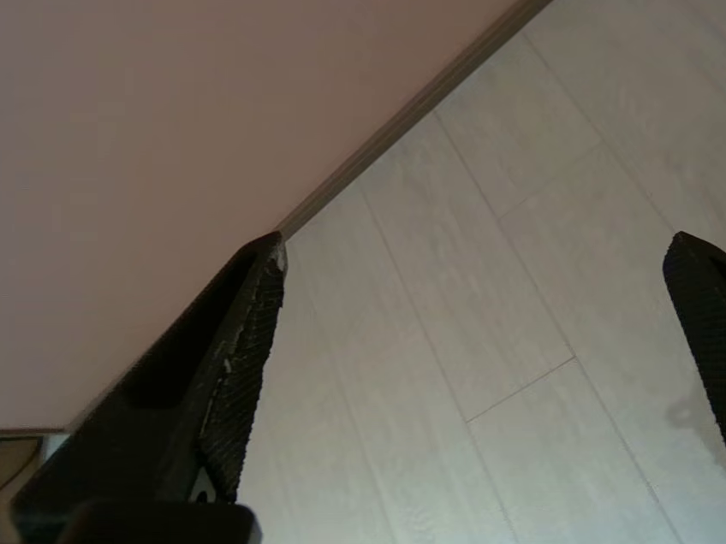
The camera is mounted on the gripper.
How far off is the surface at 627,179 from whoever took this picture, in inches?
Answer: 28.5 in
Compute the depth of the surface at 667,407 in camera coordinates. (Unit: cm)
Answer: 63.8 cm
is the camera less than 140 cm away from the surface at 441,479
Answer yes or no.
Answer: yes
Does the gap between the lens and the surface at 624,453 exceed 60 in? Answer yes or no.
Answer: no
